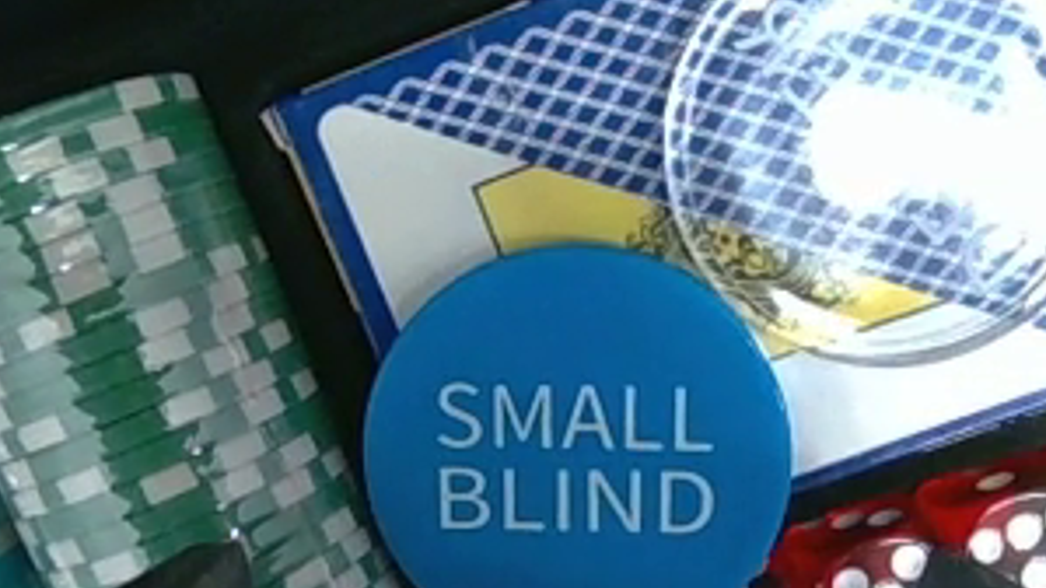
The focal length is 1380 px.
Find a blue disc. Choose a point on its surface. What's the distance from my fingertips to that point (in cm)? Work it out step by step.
Where the fingertips would meet: pixel (579, 581), depth ≈ 14.9 cm
Blue disc: pixel (578, 446), depth ≈ 15.8 cm
Forward = object depth - fingertip depth = 15.8 - 14.9 = 0.9 cm
Right of the fingertips ≈ 0.0 cm
Down from the fingertips ≈ -1.4 cm
Distance = sqrt(forward^2 + right^2 + down^2) = sqrt(0.9^2 + 0.0^2 + (-1.4)^2) = 1.7 cm
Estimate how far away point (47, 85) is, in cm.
14.7
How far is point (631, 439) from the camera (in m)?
0.158
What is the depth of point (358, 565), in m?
0.162
